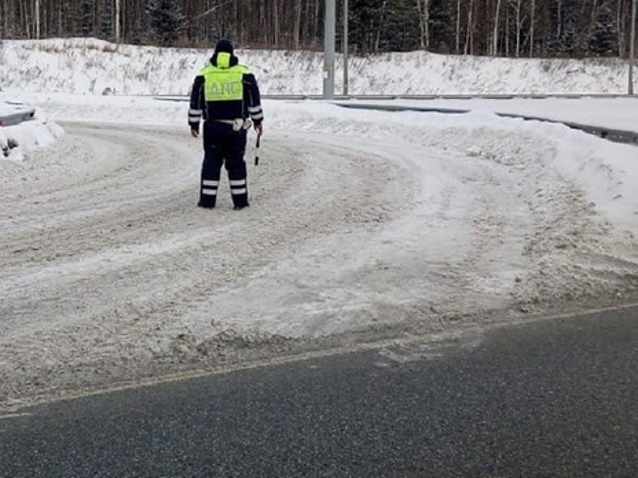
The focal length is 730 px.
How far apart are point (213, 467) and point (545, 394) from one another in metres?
1.66

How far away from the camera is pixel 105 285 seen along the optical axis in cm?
513

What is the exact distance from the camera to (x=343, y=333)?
14.4 ft

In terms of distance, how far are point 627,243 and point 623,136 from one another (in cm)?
610

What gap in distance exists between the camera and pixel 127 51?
45.5 metres

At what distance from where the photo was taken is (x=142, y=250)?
611 centimetres

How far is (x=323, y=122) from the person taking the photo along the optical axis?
1851cm

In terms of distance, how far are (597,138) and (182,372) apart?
908 cm

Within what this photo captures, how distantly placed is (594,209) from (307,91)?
36.9m

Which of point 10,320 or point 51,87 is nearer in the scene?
point 10,320

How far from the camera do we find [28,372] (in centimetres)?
371

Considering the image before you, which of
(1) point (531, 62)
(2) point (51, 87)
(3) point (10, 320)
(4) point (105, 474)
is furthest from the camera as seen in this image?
(1) point (531, 62)

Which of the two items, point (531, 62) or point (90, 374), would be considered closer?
point (90, 374)

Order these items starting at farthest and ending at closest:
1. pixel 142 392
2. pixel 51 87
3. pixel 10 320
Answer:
pixel 51 87 → pixel 10 320 → pixel 142 392

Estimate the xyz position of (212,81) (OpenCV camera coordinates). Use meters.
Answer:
(-1.16, -1.72, 7.90)

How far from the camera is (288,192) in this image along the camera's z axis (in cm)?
899

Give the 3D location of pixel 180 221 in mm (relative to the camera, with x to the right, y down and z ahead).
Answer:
(-1373, -175, 7291)

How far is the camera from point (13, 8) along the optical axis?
5955cm

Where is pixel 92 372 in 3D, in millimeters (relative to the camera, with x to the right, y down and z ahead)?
(-1143, 674, 3749)

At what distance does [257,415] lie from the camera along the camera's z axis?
10.9 feet

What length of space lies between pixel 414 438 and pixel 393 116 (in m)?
15.0

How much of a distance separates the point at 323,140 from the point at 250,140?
5.14 feet
